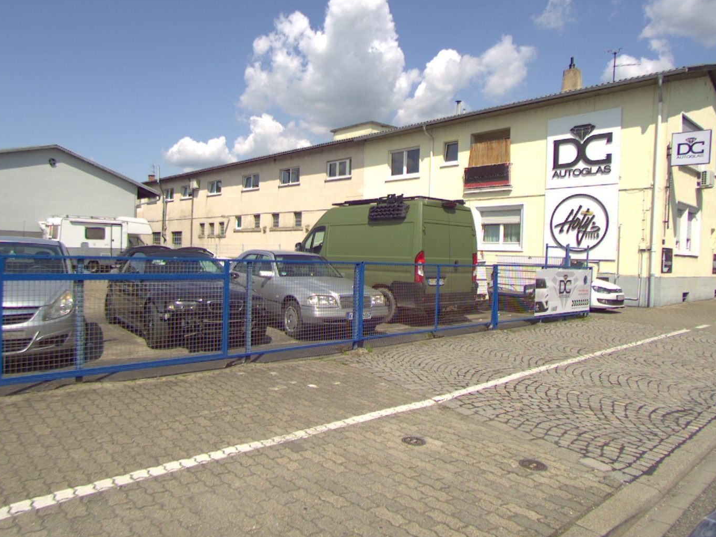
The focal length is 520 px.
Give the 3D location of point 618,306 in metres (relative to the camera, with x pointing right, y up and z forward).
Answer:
(7.49, -1.04, 15.93)

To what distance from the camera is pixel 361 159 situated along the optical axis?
26909mm

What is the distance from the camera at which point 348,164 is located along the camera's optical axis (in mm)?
27789

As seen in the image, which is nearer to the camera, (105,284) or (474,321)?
(105,284)

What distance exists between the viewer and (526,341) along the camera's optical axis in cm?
916

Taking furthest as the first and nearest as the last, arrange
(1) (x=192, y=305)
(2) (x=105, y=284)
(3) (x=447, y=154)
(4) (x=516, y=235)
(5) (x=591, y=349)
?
(3) (x=447, y=154), (4) (x=516, y=235), (5) (x=591, y=349), (1) (x=192, y=305), (2) (x=105, y=284)

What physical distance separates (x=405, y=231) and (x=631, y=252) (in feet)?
37.2

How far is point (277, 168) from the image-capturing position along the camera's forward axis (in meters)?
31.9

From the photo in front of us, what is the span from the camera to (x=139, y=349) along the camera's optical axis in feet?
22.5

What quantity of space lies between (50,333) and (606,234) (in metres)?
18.2

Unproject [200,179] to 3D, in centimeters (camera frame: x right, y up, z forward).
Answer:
(-1204, 650, 3844)

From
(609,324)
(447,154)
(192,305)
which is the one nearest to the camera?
(192,305)

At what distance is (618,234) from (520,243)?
360cm

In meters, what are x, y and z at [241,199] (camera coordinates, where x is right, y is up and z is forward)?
(-8.00, 4.53, 34.63)

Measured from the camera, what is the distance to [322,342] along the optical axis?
8111 mm

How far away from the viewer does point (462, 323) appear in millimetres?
11093

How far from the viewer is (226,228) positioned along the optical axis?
35.8 metres

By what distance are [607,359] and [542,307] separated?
13.1 ft

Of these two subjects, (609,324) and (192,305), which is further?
(609,324)

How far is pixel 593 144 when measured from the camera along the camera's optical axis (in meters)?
19.2

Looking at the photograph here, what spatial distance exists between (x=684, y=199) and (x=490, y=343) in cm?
1403

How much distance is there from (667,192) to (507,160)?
220 inches

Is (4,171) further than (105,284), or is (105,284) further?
(4,171)
